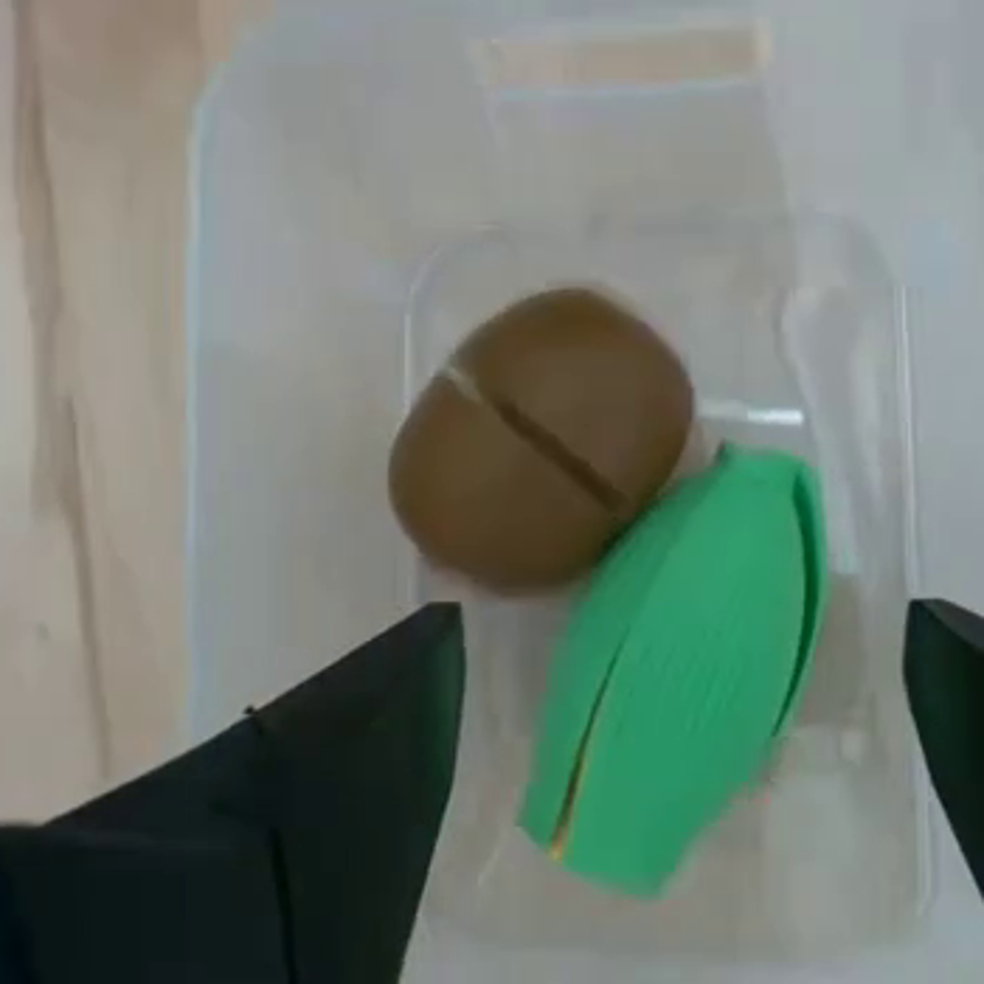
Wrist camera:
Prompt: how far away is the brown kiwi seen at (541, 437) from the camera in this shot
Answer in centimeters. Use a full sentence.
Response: Looking through the camera, the brown kiwi seen at (541, 437) is about 17.8 centimetres away.

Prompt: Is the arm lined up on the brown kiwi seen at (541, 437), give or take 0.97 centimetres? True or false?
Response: false

